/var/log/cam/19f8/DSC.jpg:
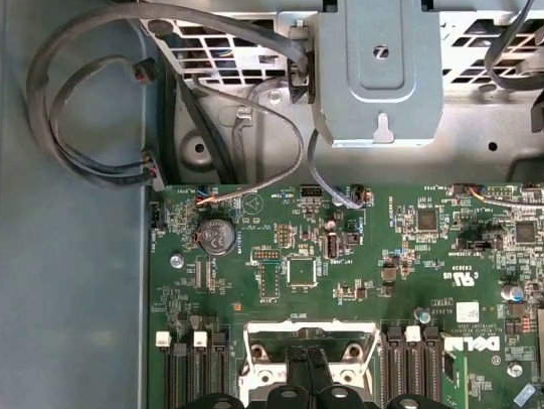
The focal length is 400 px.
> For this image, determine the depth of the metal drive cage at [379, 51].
It's 15.3 centimetres away.
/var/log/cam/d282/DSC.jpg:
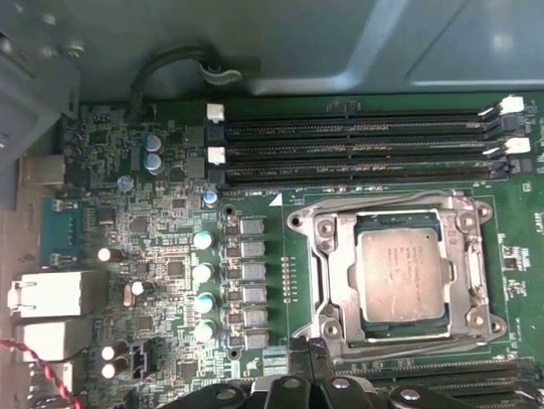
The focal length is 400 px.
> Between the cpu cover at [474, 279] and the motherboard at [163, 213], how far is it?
Best guess: 15.2 centimetres.
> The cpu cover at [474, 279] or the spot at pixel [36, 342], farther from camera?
the cpu cover at [474, 279]
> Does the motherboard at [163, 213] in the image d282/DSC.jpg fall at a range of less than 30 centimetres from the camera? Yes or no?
yes
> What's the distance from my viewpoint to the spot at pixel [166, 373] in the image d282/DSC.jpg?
The spot at pixel [166, 373] in the image d282/DSC.jpg sits about 18.4 centimetres away.
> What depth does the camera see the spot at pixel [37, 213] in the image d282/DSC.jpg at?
It's 17.6 centimetres away.
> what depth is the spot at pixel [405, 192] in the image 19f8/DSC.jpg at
23.2 centimetres.
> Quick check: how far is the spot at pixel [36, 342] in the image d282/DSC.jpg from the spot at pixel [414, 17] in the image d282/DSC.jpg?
18.8 centimetres
